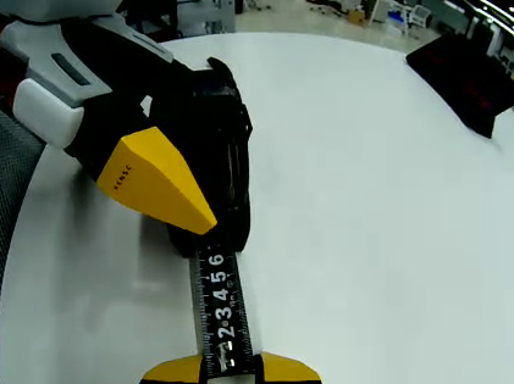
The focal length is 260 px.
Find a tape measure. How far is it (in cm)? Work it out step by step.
Location: (219, 301)
Edges: (196, 312), (244, 305)
Size in pixels = √((244 − 196)² + (312 − 305)²) = 49 px
Actual size ≈ 2.3 cm
Depth = focal length × actual size ÷ size in pixels = 260 × 2.3 ÷ 49 = 12.2 cm
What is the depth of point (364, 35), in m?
2.219
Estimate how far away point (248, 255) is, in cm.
15.8
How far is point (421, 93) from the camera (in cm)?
27.7
